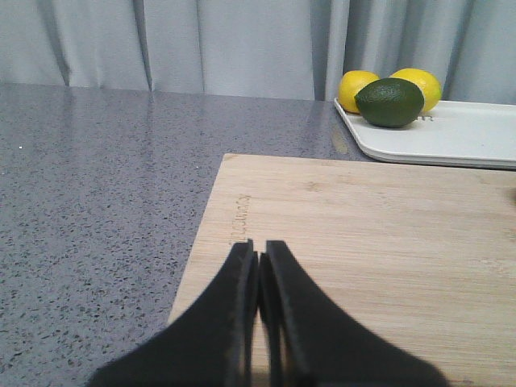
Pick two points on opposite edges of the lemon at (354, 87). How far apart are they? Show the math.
Actual size ≈ 5.9 cm
Opposite edges: (343, 107), (364, 71)
Size in pixels = sqrt((364 - 343)^2 + (107 - 71)^2) = 42 px
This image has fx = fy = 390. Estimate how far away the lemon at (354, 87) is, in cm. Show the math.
Depth = focal length * actual size / size in pixels = 390 * 5.9 / 42 = 54.8 cm
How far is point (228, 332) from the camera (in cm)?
7.0
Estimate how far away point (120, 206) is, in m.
0.306
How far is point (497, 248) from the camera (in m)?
0.251
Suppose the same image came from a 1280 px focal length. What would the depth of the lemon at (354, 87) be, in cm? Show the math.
Depth = focal length * actual size / size in pixels = 1280 * 5.9 / 42 = 179.8 cm
